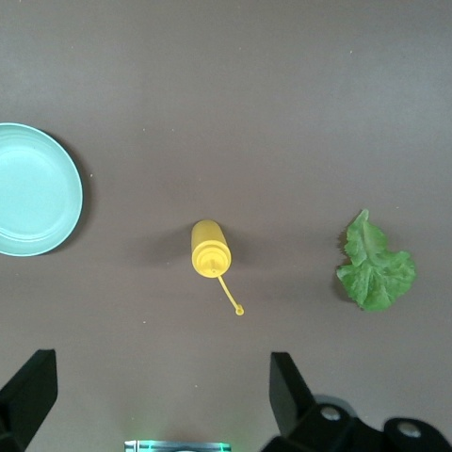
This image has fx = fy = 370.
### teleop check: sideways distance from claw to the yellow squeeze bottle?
right 1.5 inches

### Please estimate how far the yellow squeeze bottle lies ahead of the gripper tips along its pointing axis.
about 10.5 inches

